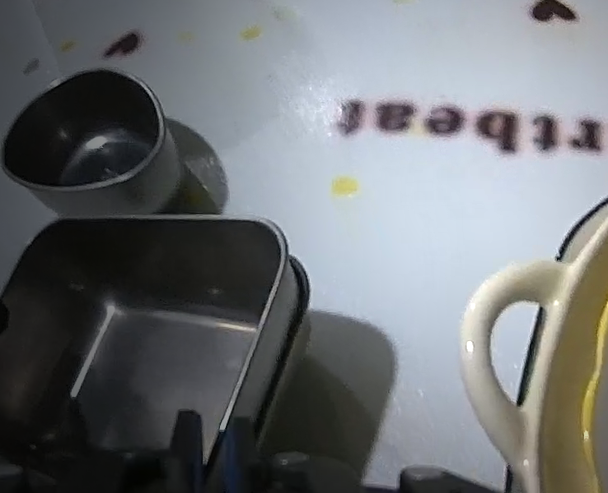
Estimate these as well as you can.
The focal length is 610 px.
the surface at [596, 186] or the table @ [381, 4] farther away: The table @ [381, 4]
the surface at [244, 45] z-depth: 35 cm
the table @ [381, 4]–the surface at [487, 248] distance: 18 cm
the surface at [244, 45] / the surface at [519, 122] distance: 17 cm
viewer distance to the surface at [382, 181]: 27 cm
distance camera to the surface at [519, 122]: 27 cm
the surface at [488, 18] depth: 31 cm
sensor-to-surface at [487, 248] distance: 24 cm
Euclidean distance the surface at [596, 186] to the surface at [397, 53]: 13 cm
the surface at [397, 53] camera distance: 32 cm
